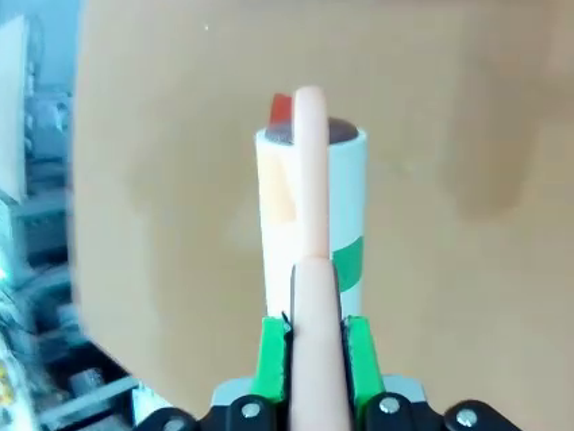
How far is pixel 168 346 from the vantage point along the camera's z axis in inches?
24.13

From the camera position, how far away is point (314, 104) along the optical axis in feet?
0.554

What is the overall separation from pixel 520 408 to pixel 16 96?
4.879 ft

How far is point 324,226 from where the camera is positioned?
0.553 feet

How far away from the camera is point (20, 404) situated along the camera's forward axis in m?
1.571

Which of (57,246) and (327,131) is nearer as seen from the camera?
(327,131)

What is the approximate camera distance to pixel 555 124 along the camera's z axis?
0.273 metres

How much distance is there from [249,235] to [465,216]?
0.222 meters

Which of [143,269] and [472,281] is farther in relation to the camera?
[143,269]

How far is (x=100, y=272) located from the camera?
2.344 ft

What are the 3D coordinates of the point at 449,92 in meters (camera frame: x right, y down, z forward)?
(0.111, -0.087, 0.319)

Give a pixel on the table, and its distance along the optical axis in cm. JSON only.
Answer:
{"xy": [543, 173], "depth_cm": 28.4}

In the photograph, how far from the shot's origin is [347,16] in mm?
364

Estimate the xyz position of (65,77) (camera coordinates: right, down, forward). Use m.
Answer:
(-1.205, -0.747, 2.388)

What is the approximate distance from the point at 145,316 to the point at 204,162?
25.8cm

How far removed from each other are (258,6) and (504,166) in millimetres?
267

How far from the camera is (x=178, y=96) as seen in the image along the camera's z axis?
0.524 metres

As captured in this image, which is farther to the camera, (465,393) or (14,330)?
(14,330)
